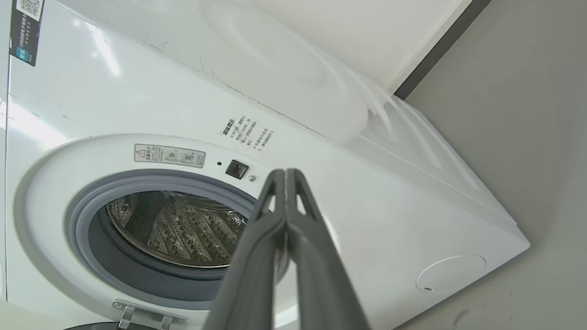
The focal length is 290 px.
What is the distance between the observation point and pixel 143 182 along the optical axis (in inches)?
14.28

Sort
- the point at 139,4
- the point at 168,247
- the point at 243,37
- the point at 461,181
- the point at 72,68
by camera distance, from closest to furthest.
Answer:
the point at 72,68
the point at 139,4
the point at 243,37
the point at 461,181
the point at 168,247

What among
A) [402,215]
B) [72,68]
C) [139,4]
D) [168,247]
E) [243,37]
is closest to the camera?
[72,68]

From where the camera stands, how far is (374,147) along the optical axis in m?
0.38

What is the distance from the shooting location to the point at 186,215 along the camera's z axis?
2.493ft

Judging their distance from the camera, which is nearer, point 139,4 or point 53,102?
point 53,102

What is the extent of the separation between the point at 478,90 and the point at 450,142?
13.7 centimetres

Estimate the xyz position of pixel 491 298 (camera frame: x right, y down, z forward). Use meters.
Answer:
(0.336, 0.227, 0.495)

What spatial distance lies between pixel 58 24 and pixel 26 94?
0.294 feet

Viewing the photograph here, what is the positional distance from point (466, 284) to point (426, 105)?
0.52 m

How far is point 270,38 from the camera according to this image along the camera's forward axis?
1.728 ft

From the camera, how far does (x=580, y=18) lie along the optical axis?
0.54 metres

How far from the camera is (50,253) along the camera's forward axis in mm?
445

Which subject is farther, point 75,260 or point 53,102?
point 75,260

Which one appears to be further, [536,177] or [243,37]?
[536,177]

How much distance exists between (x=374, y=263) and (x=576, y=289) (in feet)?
0.91

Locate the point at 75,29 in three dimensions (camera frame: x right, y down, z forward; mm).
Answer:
(-189, -118, 236)

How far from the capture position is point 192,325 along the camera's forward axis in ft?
1.94

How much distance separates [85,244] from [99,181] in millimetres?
146

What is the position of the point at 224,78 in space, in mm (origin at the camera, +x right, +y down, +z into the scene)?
(-69, -87, 285)

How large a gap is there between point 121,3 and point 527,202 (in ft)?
2.19

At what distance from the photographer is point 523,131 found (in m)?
0.57

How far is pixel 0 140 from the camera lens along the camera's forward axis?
11.76 inches
